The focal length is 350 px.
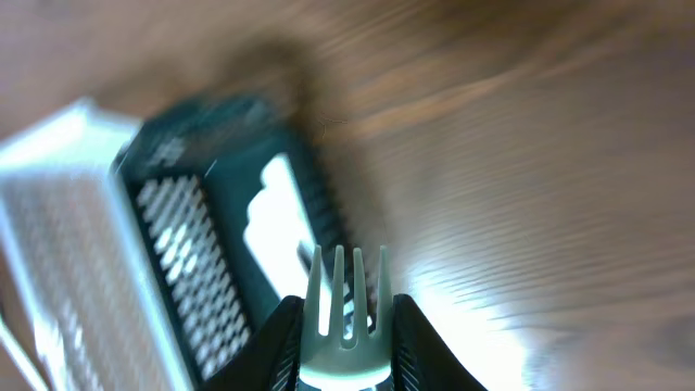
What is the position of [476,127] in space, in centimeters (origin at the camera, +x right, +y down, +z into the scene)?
(9.5, -4.8, 25.4)

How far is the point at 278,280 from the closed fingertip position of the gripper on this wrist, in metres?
0.211

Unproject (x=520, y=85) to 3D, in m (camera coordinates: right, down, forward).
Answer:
(0.123, -0.076, 0.243)

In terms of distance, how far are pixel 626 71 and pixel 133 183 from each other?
338 mm

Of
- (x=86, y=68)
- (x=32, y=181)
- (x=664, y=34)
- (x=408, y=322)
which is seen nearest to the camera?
(x=408, y=322)

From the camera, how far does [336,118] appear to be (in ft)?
0.921

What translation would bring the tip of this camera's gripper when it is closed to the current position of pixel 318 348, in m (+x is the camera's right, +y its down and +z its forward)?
(-0.006, 0.003, -0.008)

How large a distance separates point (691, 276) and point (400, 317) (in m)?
0.260

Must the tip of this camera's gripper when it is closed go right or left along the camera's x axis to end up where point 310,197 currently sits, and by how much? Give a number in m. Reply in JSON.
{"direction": "left", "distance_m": 0.026}

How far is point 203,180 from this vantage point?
12.01 inches

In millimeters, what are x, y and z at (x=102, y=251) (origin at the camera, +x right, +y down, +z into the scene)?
(-224, 53, 324)

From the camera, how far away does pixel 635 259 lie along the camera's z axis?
0.773 feet

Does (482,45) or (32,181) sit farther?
(32,181)

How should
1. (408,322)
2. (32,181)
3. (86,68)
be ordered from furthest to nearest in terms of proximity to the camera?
(86,68), (32,181), (408,322)

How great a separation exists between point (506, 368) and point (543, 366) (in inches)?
1.01

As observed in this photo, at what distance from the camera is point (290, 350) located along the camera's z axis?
0.261 feet

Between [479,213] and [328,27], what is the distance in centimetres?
18.3

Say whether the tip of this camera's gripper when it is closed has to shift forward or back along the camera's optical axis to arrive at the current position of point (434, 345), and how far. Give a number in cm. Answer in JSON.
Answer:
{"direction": "back", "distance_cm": 2.6}

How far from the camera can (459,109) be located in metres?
0.256

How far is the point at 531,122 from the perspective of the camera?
244mm

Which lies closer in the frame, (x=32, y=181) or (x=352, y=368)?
(x=352, y=368)

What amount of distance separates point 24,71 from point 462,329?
49.1 cm

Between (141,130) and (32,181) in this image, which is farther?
(32,181)

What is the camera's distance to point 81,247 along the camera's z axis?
0.306m

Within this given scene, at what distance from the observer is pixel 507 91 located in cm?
24.6

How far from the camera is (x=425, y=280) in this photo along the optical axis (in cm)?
27.5

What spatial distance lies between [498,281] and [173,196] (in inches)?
10.07
